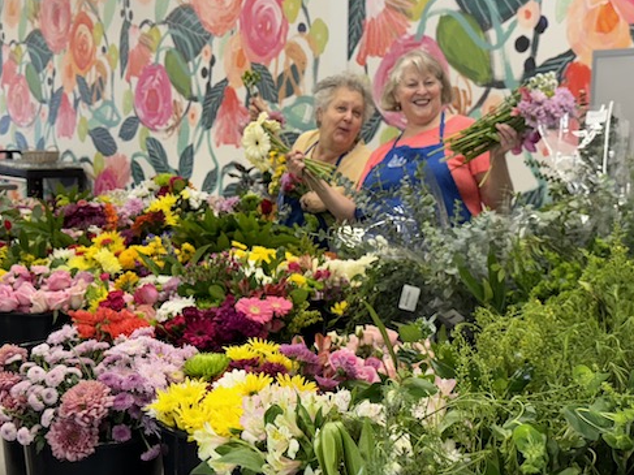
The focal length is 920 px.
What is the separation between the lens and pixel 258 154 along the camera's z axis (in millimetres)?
2604

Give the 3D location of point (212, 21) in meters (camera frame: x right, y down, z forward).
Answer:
(-0.73, -1.51, 6.35)

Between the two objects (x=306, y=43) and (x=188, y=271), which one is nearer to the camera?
(x=188, y=271)

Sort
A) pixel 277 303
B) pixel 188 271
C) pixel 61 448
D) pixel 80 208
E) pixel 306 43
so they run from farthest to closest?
pixel 306 43
pixel 80 208
pixel 188 271
pixel 277 303
pixel 61 448

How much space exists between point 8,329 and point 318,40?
3916mm

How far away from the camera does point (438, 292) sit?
158 cm

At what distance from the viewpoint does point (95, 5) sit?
25.2 ft

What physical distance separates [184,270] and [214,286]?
248mm

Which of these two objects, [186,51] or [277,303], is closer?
[277,303]

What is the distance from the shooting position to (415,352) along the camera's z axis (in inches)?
47.9

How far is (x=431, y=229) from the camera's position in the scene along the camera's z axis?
164cm

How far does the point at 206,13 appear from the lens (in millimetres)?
6408

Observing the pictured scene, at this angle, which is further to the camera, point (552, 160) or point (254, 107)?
point (254, 107)

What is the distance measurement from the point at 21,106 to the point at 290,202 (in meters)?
6.58

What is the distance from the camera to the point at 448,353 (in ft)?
3.58

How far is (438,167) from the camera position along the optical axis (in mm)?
2860

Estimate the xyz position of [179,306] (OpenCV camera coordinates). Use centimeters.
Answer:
(-22, 11, 148)

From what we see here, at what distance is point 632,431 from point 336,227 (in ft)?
3.86

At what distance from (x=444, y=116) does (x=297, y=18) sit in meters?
2.56

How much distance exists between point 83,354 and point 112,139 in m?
6.58

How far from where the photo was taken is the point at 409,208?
5.94 feet

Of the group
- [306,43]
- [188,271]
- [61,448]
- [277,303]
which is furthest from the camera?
[306,43]

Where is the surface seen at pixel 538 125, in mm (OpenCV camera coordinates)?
(491, -249, 2036)
